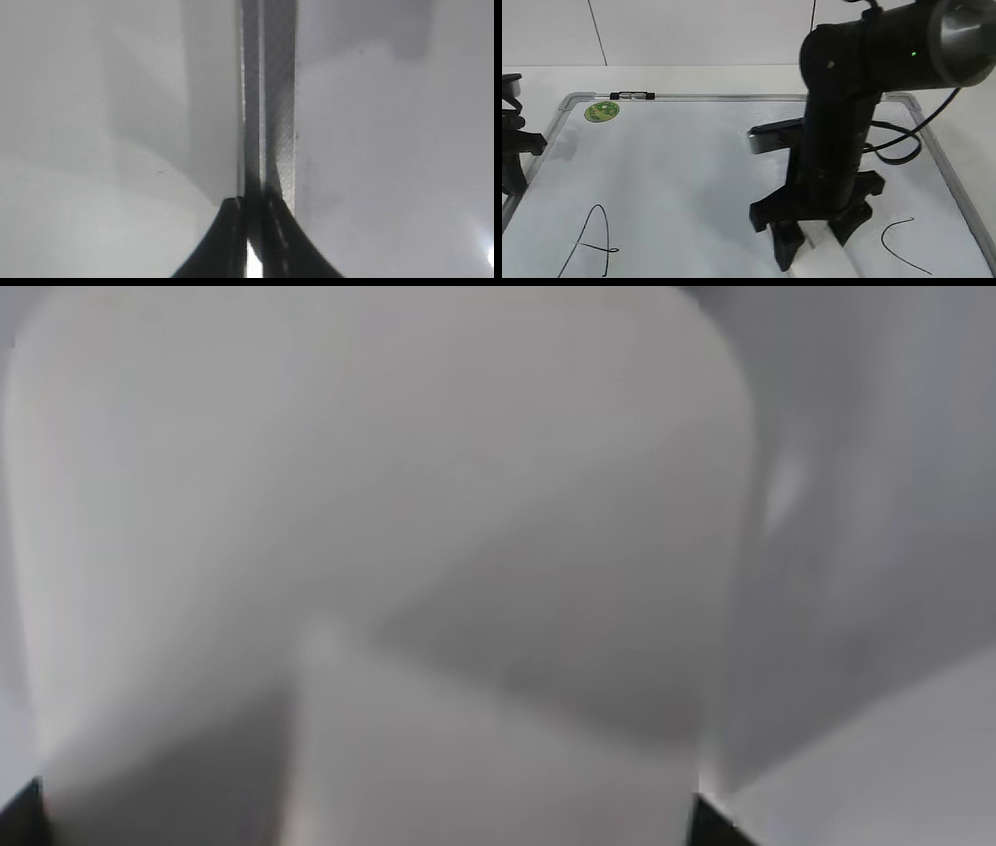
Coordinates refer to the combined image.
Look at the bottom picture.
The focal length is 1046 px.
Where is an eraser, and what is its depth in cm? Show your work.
Location: (381, 571)
Endpoints: (32, 703), (702, 703)
Size in the image = 702 − 32 = 670 px
Actual size ≈ 6.1 cm
Distance from the camera = focal length × actual size ÷ size in the image = 1046 × 6.1 ÷ 670 = 9.5 cm
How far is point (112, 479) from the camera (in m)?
0.09
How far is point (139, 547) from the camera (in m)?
0.09
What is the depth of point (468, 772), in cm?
9.6
